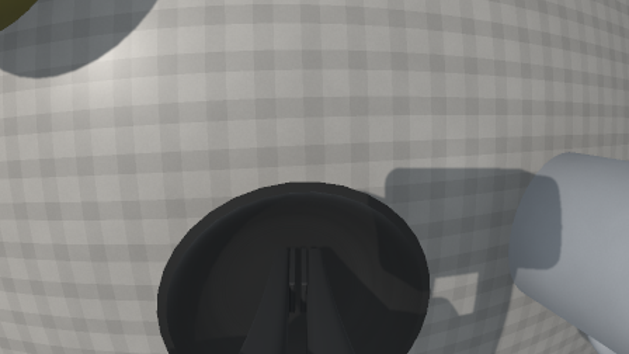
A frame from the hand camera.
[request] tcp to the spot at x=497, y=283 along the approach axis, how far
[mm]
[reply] approx. 17 mm
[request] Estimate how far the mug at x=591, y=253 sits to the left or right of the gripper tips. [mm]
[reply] 109 mm right
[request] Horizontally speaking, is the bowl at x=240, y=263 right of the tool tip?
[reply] no
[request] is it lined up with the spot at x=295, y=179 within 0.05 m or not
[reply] yes
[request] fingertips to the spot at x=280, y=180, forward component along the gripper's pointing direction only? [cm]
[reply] approx. 1.7 cm
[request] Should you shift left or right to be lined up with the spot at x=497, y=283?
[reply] right
